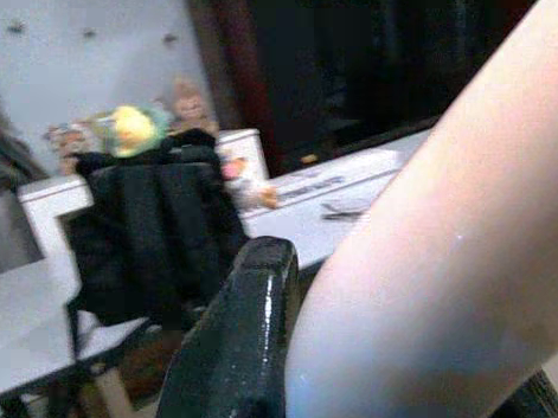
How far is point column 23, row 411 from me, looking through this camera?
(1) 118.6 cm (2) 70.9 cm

(2) 70.9 cm

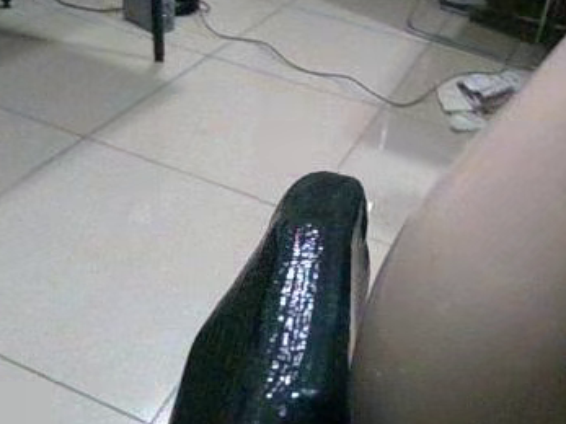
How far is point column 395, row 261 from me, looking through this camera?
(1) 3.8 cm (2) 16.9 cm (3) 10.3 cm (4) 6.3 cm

(4) 6.3 cm

